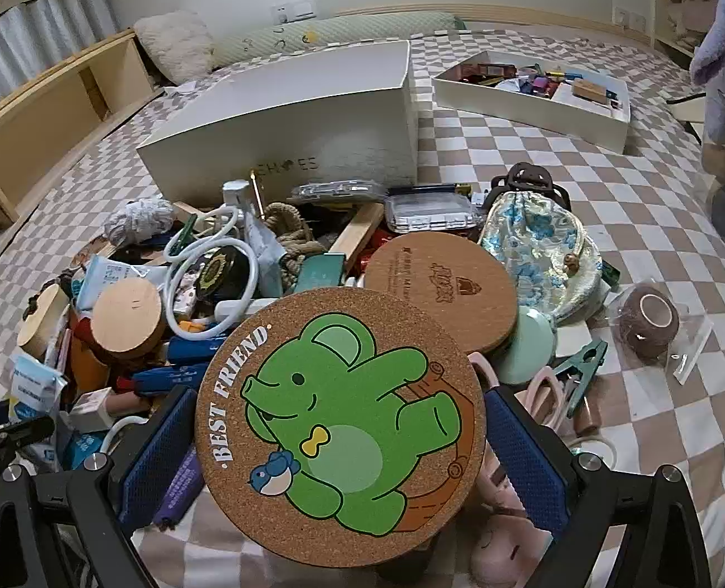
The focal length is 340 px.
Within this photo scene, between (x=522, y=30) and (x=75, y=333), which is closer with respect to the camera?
(x=75, y=333)

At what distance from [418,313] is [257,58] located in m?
1.248

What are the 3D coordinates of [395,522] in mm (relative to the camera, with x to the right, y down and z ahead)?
(11, 69, 87)

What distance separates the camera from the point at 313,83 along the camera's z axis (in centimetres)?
46.6

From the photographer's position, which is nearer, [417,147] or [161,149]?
[161,149]

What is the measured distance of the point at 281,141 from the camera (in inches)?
11.52

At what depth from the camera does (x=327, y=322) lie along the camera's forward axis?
0.116 metres

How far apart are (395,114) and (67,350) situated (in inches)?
14.55

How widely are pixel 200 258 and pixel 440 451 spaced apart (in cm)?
25.2

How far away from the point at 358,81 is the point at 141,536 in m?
0.598

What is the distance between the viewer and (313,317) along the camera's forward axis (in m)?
0.116

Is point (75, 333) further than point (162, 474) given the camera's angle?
Yes

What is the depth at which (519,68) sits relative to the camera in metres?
0.532

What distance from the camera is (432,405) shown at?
0.105m

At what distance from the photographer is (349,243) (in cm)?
25.6

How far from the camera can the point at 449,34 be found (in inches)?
32.38

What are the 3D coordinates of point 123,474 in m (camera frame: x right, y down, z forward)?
(-0.056, 0.043, 0.058)
